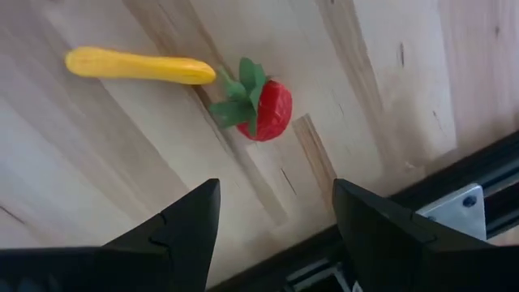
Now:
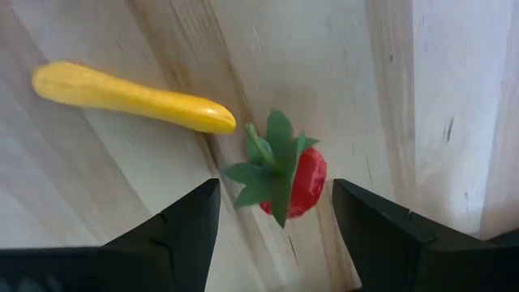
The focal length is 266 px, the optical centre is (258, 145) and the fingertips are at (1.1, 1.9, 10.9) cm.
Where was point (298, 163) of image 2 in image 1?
[262, 91]
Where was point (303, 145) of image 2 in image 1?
[265, 78]
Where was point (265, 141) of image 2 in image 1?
[239, 82]
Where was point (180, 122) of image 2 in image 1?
[173, 80]
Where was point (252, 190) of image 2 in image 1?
[232, 118]
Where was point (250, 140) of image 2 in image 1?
[227, 83]
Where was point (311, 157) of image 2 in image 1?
[275, 88]
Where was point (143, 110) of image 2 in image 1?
[145, 73]
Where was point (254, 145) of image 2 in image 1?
[229, 86]
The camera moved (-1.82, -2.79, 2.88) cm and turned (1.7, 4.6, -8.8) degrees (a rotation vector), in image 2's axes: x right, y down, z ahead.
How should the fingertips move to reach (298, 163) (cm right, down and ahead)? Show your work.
Same point in image 1: (262, 91)
Lens distortion: small
Without the rotation = (262, 91) rotated by (-1.7, -4.6, 8.8) degrees = (248, 99)
Shift in y = 99 - 163 = -64 px
Pixels from centre = 99 - 145 = -46 px
Depth = (focal length · move down - pixels from centre · move ahead) / shift = (266 · (-2.79) - (-46) · 2.88) / (-64) = (-742.14 - (-132.48)) / (-64) = -609.66 / (-64) = 9.5 cm
Right of the camera = (x - centre x) · depth / focal length = (298 - 258) · 9.5 / 266 = 1.4 cm
Down from the camera = (y - centre y) · depth / focal length = (163 - 145) · 9.5 / 266 = 0.6 cm
From the fingertips = (right, down, depth) - fingertips = (1.4, 0.6, 9.5) - (1.1, 1.9, 10.9) = (0.3, -1.3, -1.4) cm
Between the fingers? maybe
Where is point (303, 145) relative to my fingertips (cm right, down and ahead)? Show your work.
Same point in image 1: (265, 78)
Lens distortion: small
Without the rotation = (265, 78) rotated by (-1.7, -4.6, 8.8) degrees = (253, 87)
Shift in y = 87 - 145 = -58 px
Pixels from centre = 87 - 145 = -58 px
Depth = (focal length · move down - pixels from centre · move ahead) / shift = (266 · (-2.79) - (-58) · 2.88) / (-58) = (-742.14 - (-167.04)) / (-58) = -575.1 / (-58) = 9.9 cm
Right of the camera = (x - centre x) · depth / focal length = (303 - 258) · 9.9 / 266 = 1.7 cm
Down from the camera = (y - centre y) · depth / focal length = (145 - 145) · 9.9 / 266 = 0.0 cm
From the fingertips = (right, down, depth) - fingertips = (1.7, 0.0, 9.9) - (1.1, 1.9, 10.9) = (0.6, -1.9, -1.0) cm
Between the fingers? no
